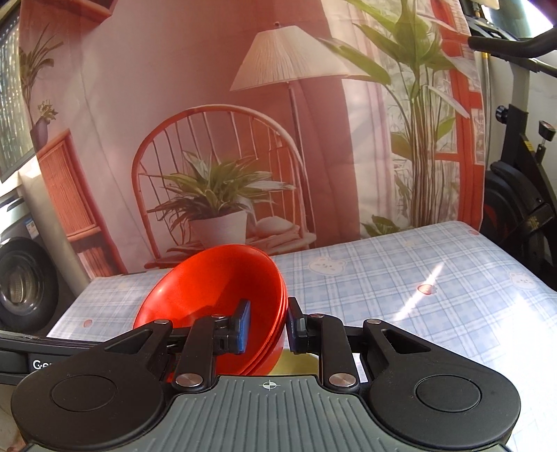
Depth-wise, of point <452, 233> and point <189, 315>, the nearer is point <189, 315>.
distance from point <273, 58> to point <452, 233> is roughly 50.5 cm
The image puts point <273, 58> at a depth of 42.8 cm.
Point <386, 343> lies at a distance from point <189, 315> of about 14.8 cm.
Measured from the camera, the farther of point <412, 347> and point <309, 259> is point <309, 259>.
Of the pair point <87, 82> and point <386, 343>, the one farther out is point <87, 82>.
